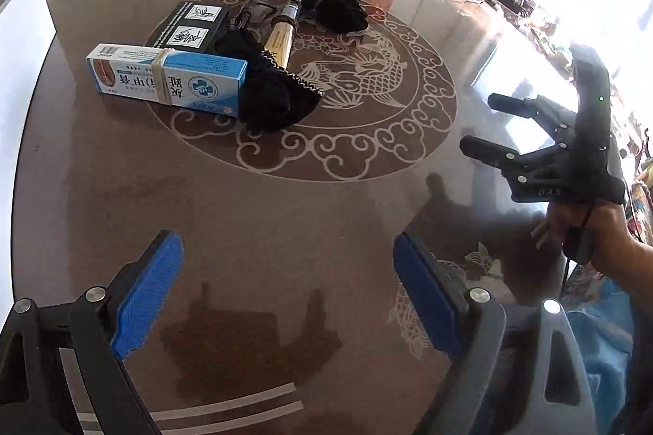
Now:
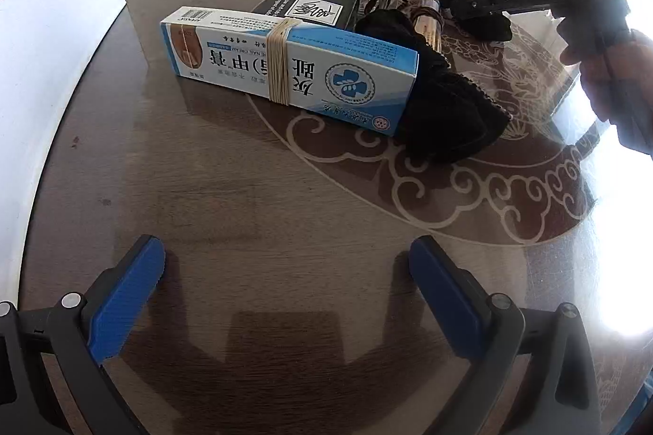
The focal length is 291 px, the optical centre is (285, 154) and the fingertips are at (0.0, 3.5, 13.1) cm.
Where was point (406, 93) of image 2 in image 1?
[236, 89]
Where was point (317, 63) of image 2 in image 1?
[181, 78]
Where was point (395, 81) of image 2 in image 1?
[227, 83]
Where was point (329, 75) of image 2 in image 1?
[190, 84]
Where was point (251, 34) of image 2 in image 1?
[142, 63]
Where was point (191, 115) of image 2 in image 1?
[111, 119]
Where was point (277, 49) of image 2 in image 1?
[158, 72]
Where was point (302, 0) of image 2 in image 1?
[180, 29]
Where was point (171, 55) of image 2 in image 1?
[95, 79]
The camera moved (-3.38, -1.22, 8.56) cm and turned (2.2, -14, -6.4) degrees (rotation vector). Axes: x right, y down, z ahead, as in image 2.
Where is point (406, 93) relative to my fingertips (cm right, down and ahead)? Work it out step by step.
In image 1: (236, 89)
Lens distortion: too large to triangulate
Depth by eye ~ 12.1 cm
Right of the camera ~ 5.5 cm
Down from the camera ~ -2.8 cm
From the fingertips = (right, down, depth) - fingertips = (5.5, -2.8, 12.1) - (0.0, 3.5, 13.1) = (5.5, -6.3, -1.0) cm
Is that point where the fingertips would close? no
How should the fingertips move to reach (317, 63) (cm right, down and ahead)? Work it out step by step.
In image 1: (181, 78)
Lens distortion: too large to triangulate
Depth by eye ~ 13.0 cm
Right of the camera ~ 1.5 cm
Down from the camera ~ -4.2 cm
From the fingertips = (right, down, depth) - fingertips = (1.5, -4.2, 13.0) - (0.0, 3.5, 13.1) = (1.5, -7.7, -0.1) cm
Is that point where the fingertips would close? no
